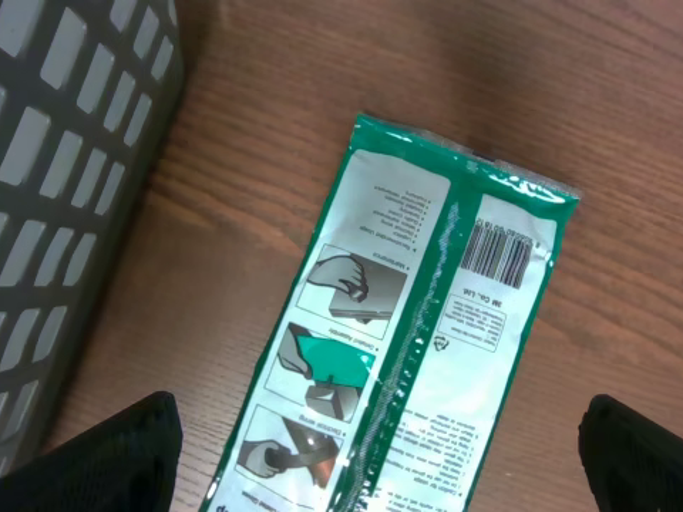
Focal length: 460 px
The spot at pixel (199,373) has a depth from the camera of 0.273 meters.
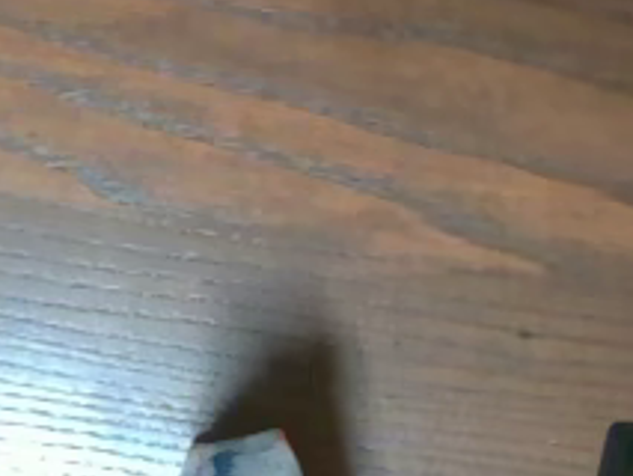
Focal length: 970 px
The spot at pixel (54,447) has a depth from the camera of 0.246 meters.
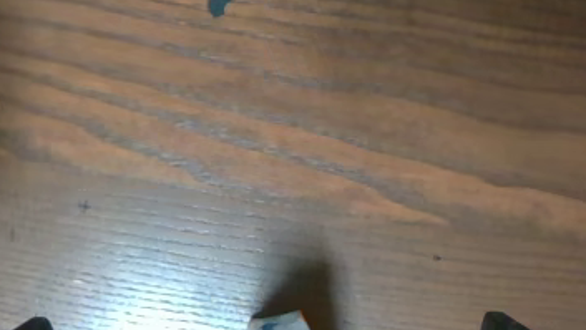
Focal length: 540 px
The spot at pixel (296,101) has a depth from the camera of 0.239 meters.
